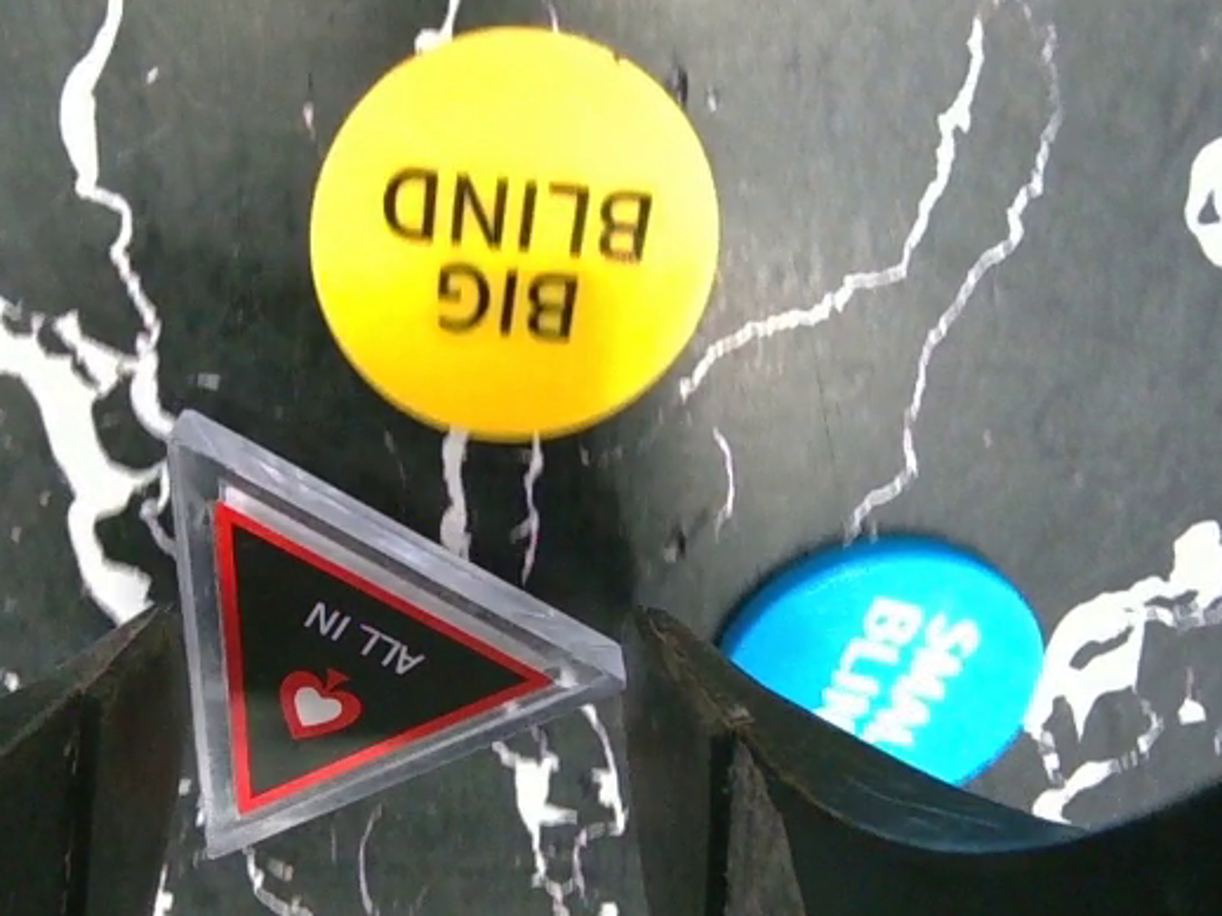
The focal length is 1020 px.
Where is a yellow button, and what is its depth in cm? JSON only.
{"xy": [519, 227], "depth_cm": 12.5}
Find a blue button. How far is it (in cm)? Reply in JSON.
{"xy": [886, 632], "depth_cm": 15.2}
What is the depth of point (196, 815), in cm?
17.7
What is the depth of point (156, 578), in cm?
15.4
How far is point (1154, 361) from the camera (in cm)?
13.8
